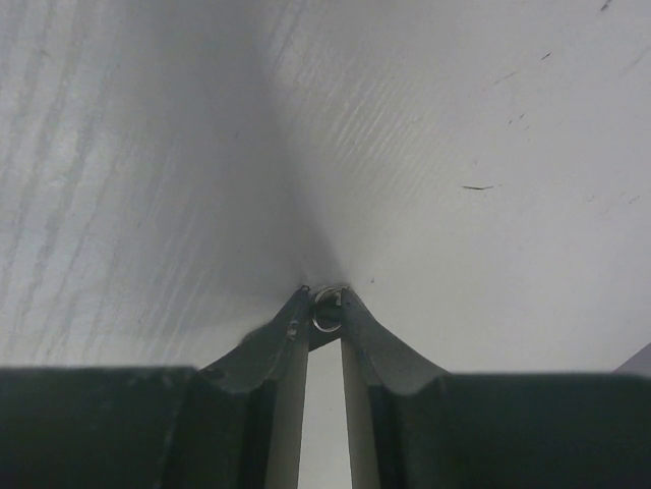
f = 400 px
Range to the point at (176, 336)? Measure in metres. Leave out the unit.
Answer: 0.146
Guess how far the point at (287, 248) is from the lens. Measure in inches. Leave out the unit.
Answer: 5.4
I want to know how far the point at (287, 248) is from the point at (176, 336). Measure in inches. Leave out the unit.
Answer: 2.1
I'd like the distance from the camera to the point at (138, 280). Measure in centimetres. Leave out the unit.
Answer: 12.5
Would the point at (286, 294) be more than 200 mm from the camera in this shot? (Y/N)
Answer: N
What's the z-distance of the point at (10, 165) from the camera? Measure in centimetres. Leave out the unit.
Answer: 9.4
